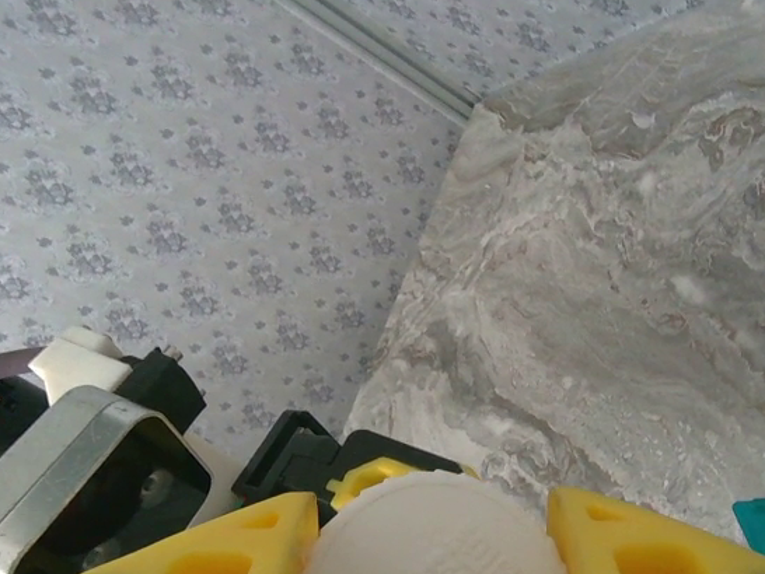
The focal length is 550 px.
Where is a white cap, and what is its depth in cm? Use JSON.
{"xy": [430, 563], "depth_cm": 8.0}
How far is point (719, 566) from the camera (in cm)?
6.8
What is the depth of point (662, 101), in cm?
45.7
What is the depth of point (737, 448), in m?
0.302
